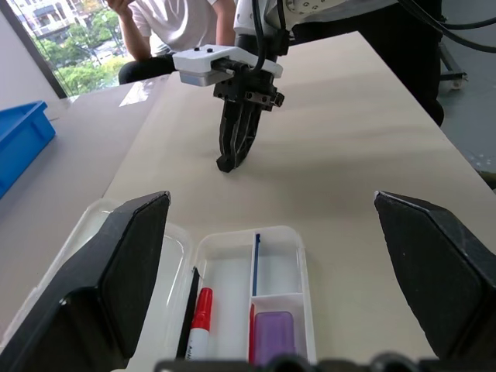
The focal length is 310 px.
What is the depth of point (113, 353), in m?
0.07
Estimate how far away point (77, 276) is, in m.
0.06
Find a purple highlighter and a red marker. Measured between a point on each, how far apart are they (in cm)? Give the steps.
Purple highlighter: at (274, 328), depth ≈ 19.4 cm
Red marker: at (197, 350), depth ≈ 20.0 cm
Difference in the image plane ≈ 5.3 cm
Depth difference = 20.0 - 19.4 = 0.6 cm
Total distance = √(difference in the image plane² + depth difference²) = √(5.3² + 0.6²) = 5.3 cm
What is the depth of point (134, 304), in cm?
7.3
